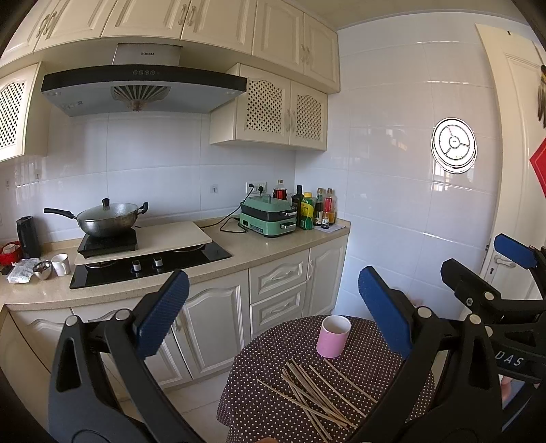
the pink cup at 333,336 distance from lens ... 17.8 inches
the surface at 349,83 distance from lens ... 47.8 inches
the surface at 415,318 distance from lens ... 2.6 inches
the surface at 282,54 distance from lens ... 36.5 inches
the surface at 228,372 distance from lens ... 38.1 inches
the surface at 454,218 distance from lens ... 32.7 inches
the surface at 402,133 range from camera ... 39.9 inches
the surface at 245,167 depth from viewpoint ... 56.8 inches
